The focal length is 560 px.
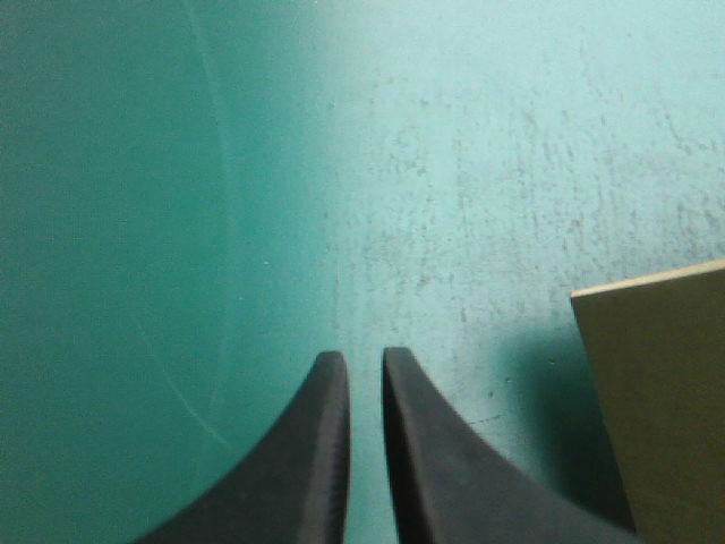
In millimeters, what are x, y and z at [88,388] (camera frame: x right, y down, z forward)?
(-160, 86, 337)

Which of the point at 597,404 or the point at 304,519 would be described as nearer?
the point at 304,519

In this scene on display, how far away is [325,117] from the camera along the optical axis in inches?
15.54

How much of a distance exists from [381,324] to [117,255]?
0.177m

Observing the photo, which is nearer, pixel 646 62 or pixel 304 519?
pixel 304 519

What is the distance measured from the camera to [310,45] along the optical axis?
1.361 ft

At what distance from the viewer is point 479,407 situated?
13.09 inches

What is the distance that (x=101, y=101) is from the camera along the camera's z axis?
40.3cm

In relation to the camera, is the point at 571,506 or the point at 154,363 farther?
the point at 154,363

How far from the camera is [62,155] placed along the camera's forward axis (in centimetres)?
38.7

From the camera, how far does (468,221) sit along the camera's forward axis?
1.213ft

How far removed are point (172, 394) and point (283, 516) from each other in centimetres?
30.0

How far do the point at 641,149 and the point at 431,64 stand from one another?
15.8cm

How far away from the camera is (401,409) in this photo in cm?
9.0

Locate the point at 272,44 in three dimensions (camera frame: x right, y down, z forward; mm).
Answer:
(-63, -148, 416)

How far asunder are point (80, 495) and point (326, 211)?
21.8 cm

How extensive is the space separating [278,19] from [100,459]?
0.322 metres

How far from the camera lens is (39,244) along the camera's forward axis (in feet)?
1.173

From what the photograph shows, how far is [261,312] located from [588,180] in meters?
0.235

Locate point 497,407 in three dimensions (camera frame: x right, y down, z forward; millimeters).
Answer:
(83, 97, 333)

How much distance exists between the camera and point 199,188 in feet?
1.259
